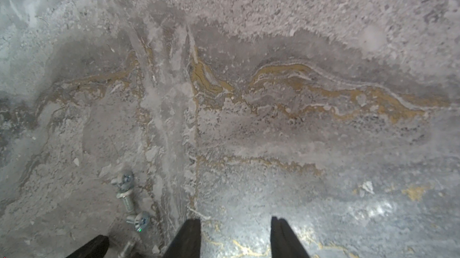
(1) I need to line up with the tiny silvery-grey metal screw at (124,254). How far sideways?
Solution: Left by 85 mm.
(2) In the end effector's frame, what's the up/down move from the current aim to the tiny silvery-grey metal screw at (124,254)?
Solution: Down by 82 mm.
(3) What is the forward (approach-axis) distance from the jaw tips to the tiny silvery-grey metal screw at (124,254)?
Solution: 39 mm.
